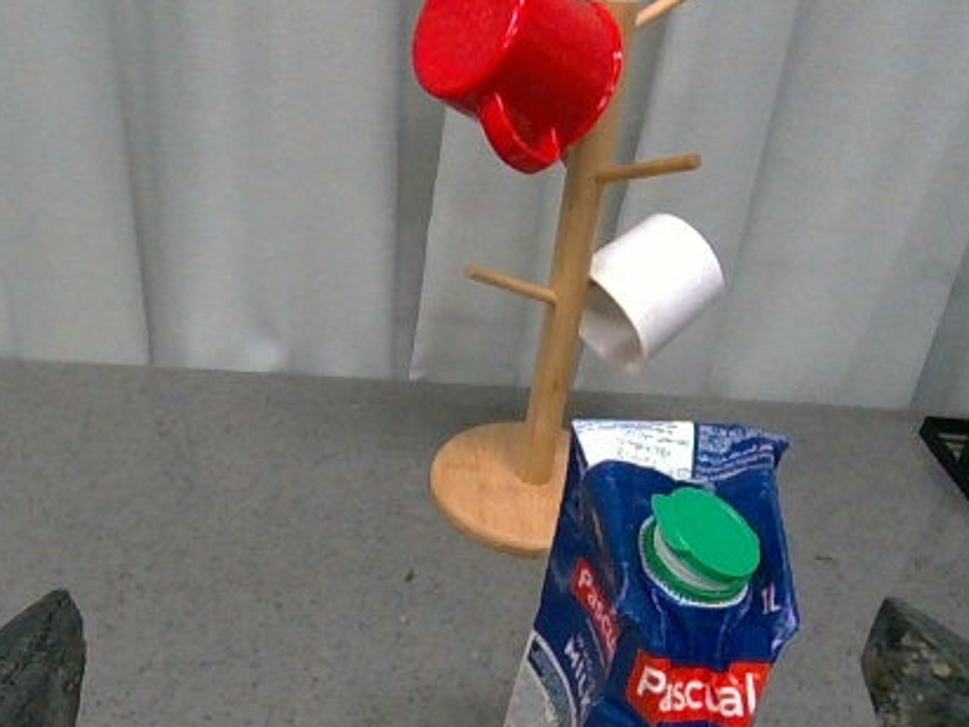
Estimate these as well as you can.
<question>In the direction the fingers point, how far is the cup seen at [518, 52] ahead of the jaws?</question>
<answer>33.8 cm in the pointing direction.</answer>
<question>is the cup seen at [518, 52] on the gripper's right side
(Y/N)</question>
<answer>Y</answer>
